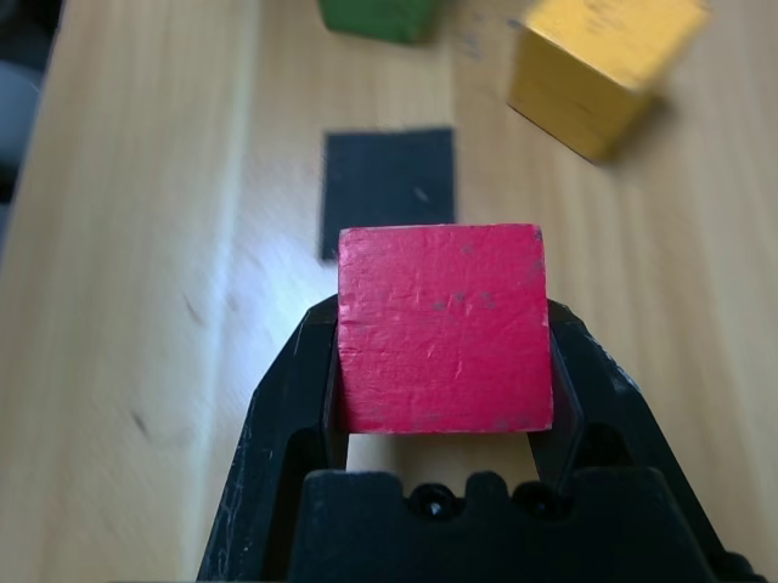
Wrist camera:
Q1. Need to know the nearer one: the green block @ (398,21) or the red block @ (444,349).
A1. The red block

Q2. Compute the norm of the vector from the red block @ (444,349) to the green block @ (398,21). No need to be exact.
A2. 14 centimeters

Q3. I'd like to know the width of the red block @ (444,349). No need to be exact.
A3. 4 centimeters

